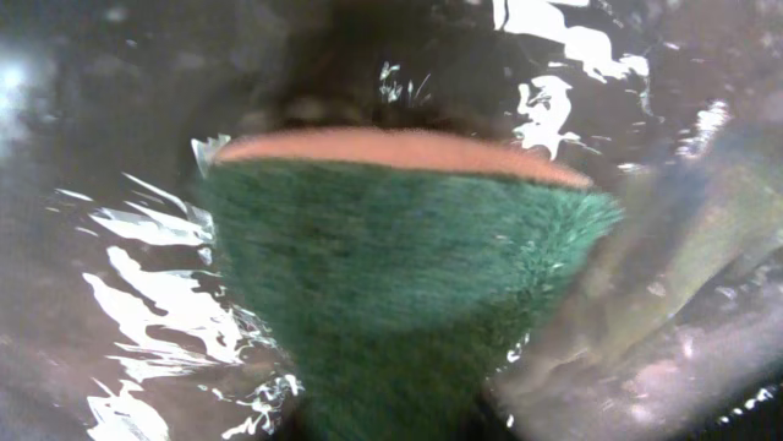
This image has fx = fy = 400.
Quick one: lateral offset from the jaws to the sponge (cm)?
Right: 0.2 centimeters
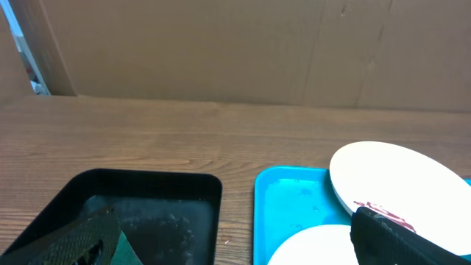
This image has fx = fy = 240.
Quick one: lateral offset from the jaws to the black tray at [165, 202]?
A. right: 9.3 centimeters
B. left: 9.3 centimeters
B. left: 9.3 centimeters
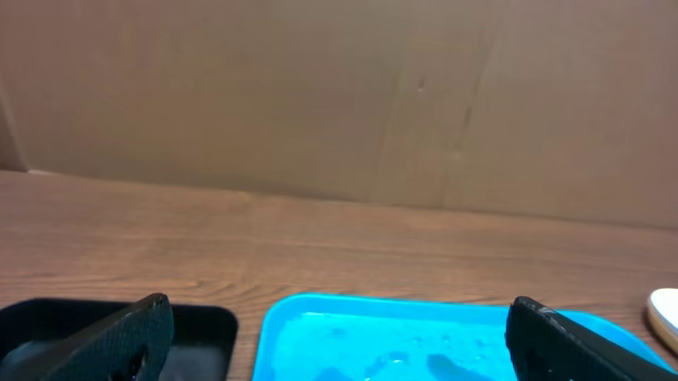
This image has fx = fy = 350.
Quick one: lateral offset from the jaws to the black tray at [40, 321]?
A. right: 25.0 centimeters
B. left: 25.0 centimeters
B. left: 25.0 centimeters
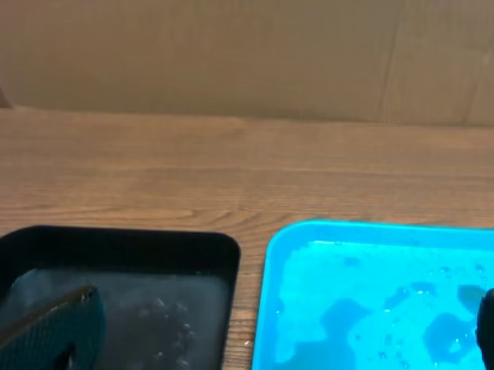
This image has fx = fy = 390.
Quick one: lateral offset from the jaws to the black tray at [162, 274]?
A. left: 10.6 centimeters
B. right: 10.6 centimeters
A. left: 10.6 centimeters
